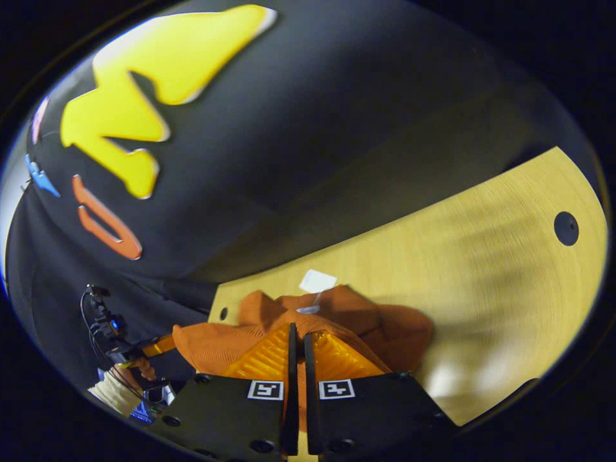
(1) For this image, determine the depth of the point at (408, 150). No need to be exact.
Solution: The point at (408, 150) sits about 19 cm away.
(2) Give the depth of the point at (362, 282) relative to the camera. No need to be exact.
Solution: I'd estimate 33 cm.
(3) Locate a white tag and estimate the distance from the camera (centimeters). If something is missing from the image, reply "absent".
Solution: (317, 281), 40 cm
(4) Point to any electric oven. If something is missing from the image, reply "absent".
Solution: absent
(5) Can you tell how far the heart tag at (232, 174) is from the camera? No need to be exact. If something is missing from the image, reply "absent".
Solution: absent
